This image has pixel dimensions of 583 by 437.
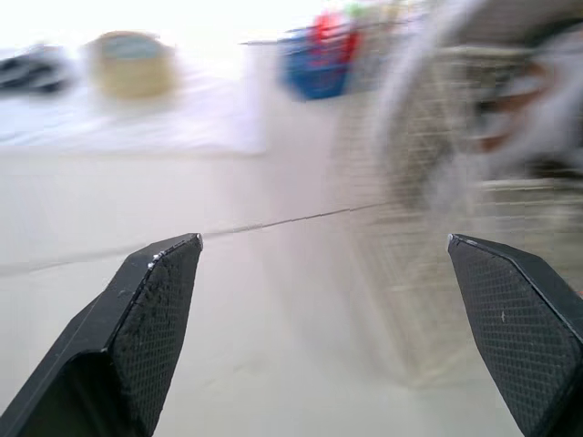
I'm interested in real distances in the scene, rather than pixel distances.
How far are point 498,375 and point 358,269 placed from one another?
0.764ft

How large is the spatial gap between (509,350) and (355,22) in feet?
1.548

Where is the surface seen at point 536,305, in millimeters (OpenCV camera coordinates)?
(45, 16, 65)

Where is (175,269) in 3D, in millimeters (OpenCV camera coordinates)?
(-27, 12, 81)

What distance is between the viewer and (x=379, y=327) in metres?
0.276

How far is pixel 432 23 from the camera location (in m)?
0.214

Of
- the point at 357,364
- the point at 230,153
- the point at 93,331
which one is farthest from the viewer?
the point at 230,153

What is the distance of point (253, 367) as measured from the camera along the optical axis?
0.242 metres

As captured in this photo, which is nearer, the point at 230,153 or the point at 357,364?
the point at 357,364

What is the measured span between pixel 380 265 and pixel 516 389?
0.246m

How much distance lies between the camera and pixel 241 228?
0.324 metres

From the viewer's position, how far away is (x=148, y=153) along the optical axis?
0.371 metres

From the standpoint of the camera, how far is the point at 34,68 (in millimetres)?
428

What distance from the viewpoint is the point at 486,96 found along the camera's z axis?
0.762ft

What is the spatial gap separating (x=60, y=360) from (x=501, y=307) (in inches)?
3.29

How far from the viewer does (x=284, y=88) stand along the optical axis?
48.9cm

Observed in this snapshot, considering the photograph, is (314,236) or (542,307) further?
(314,236)

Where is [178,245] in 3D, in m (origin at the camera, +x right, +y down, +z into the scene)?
(-0.027, 0.007, 0.085)

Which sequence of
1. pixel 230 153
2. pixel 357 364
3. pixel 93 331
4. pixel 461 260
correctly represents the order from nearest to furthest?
pixel 93 331, pixel 461 260, pixel 357 364, pixel 230 153

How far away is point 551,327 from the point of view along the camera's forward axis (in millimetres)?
61

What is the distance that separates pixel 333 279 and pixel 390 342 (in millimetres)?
66

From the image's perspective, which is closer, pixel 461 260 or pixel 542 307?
pixel 542 307
